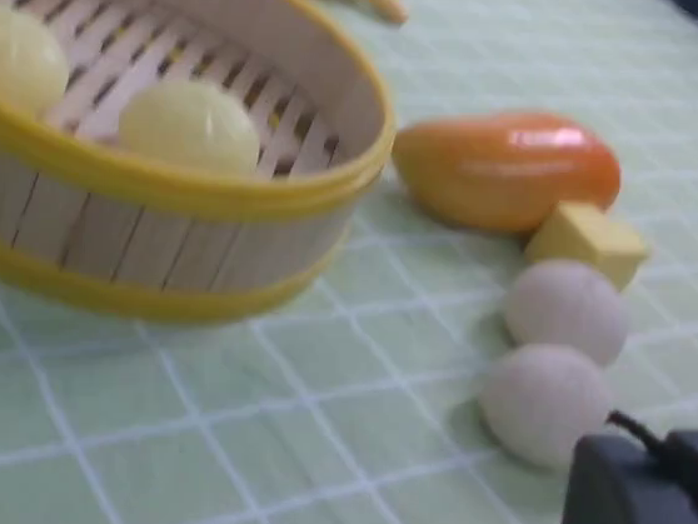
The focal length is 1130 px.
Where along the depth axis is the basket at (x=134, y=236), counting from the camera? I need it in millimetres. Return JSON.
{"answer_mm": 375}
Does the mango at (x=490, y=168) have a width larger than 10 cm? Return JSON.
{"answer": false}
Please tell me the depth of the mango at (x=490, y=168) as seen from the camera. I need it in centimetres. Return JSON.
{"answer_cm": 52.4}
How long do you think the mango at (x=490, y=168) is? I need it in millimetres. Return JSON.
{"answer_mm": 109}
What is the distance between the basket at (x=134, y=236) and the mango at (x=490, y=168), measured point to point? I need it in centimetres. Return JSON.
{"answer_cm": 21.8}
